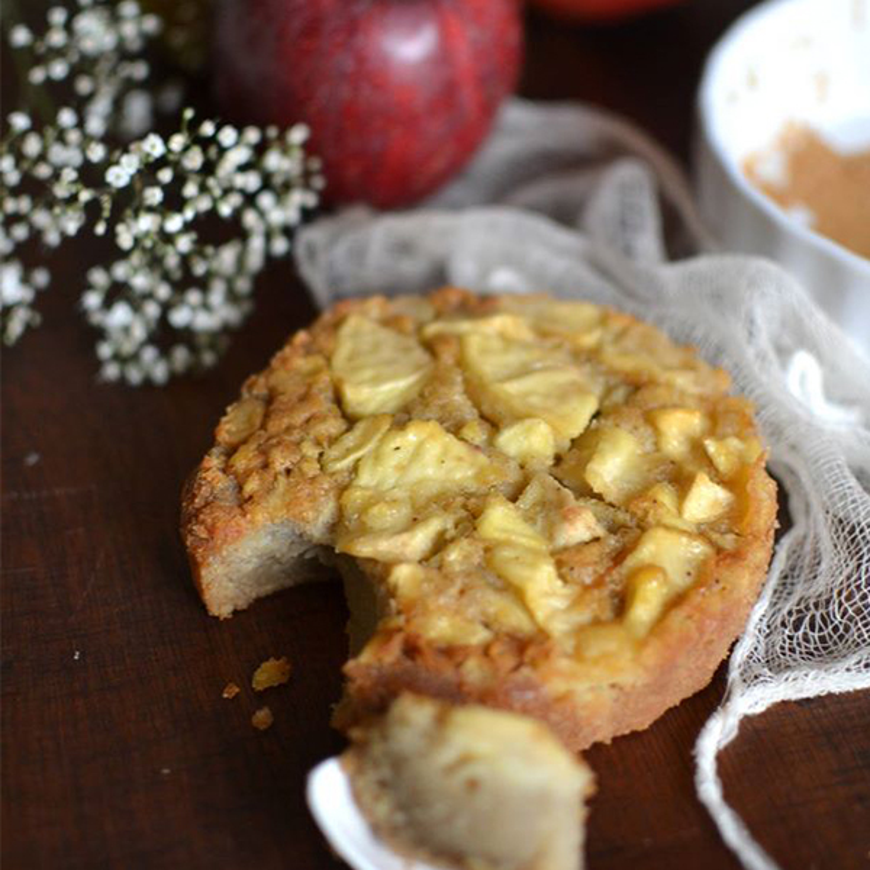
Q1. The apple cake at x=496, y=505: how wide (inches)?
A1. approximately 4.3 inches

